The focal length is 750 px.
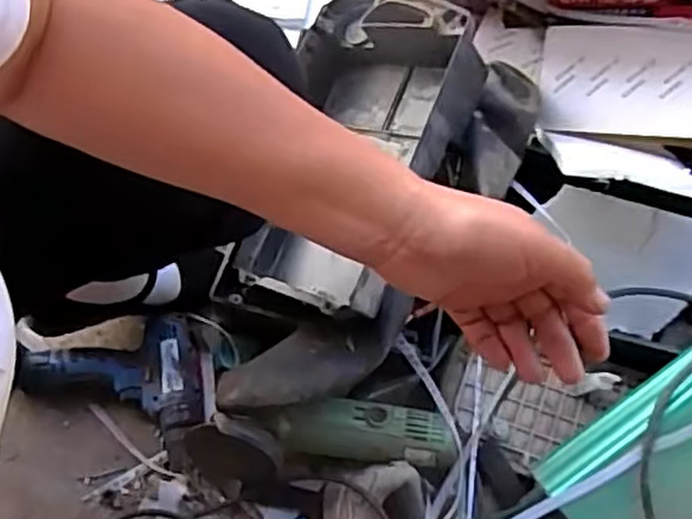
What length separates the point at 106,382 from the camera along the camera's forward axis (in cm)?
85.7

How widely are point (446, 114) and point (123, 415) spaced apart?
0.497 metres

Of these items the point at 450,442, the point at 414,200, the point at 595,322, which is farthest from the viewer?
the point at 450,442

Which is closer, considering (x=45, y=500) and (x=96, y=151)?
(x=96, y=151)

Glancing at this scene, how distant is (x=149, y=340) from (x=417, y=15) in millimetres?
477

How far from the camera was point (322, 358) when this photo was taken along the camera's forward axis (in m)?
0.766

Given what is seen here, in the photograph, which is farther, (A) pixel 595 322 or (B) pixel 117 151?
(A) pixel 595 322

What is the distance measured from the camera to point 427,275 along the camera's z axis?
0.421m

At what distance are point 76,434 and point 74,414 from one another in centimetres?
2.3

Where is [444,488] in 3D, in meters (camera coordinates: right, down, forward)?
(0.101, 0.236, 0.779)

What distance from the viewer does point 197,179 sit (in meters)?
0.404

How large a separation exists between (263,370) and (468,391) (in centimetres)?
24.1

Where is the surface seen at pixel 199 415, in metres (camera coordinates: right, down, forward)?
(-0.163, 0.173, 0.829)

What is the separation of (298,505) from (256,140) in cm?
55.9

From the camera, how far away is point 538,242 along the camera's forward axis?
391 millimetres

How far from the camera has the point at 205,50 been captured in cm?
39.4

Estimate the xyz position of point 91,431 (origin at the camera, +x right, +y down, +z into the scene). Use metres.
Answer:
(-0.294, 0.199, 0.856)

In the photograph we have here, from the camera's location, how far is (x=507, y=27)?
3.494ft

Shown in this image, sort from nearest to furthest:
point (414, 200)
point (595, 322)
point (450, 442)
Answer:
point (414, 200), point (595, 322), point (450, 442)

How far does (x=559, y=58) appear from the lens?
96.3 cm

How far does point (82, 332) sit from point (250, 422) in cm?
26.1

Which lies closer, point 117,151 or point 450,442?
point 117,151

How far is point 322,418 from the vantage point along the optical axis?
790 millimetres
